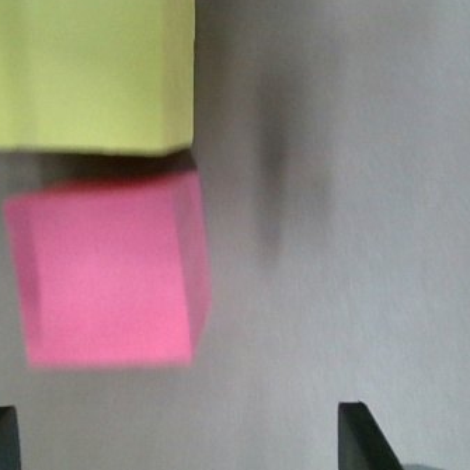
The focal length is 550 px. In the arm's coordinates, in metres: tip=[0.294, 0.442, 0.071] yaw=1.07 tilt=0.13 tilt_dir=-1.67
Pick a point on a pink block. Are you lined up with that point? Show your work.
Pink block: at (110, 258)
Spot straight below the gripper: (210, 316)
Error right in the picture ≈ -0.028 m
Error up in the picture ≈ 0.041 m
Picture right, in the arm's axes = (cos(yaw), sin(yaw)) = (cos(1.07), sin(1.07)) = (0.480, 0.877)
Picture up, in the arm's axes = (-sin(yaw), cos(yaw)) = (-0.877, 0.480)
Move = error right · picture right + error up · picture up = -0.028 · (0.480, 0.877) + 0.041 · (-0.877, 0.480) = (-0.049, -0.005) m
New position = tip + move = (0.294, 0.442) + (-0.049, -0.005) = (0.245, 0.437) m
Length of the move = √((-0.049)² + (-0.005)²) = 0.049 m
Lined up (within 0.02 m)? 0.049 ≥ 0.02, so no
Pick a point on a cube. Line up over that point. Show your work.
Cube: at (82, 41)
Spot straight below the gripper: (210, 316)
Error right in the picture ≈ -0.031 m
Error up in the picture ≈ 0.112 m
Picture right, in the arm's axes = (cos(yaw), sin(yaw)) = (cos(1.07), sin(1.07)) = (0.480, 0.877)
Picture up, in the arm's axes = (-sin(yaw), cos(yaw)) = (-0.877, 0.480)
Move = error right · picture right + error up · picture up = -0.031 · (0.480, 0.877) + 0.112 · (-0.877, 0.480) = (-0.113, 0.027) m
New position = tip + move = (0.294, 0.442) + (-0.113, 0.027) = (0.181, 0.469) m
Length of the move = √((-0.113)² + 0.027²) = 0.116 m
Lined up to begin with (within 0.02 m)? 0.116 ≥ 0.02, so no
